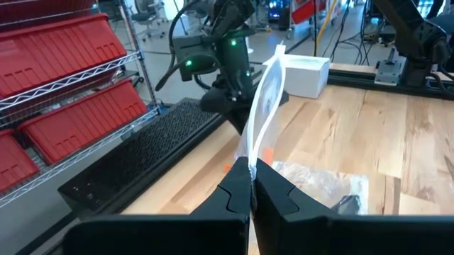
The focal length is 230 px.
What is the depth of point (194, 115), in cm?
89.8
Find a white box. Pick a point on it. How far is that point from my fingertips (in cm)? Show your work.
Where the fingertips would meet: pixel (250, 169), depth: about 11.0 cm
White box: pixel (306, 68), depth: about 57.9 cm
Forward = object depth - fingertip depth = 57.9 - 11.0 = 46.9 cm
Right of the fingertips: about 18.7 cm
Down from the fingertips: about -17.4 cm
Straight-line distance = sqrt(forward^2 + right^2 + down^2) = sqrt(46.9^2 + 18.7^2 + (-17.4)^2) = 53.4 cm
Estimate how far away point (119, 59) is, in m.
1.100
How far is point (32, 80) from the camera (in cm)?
86.4
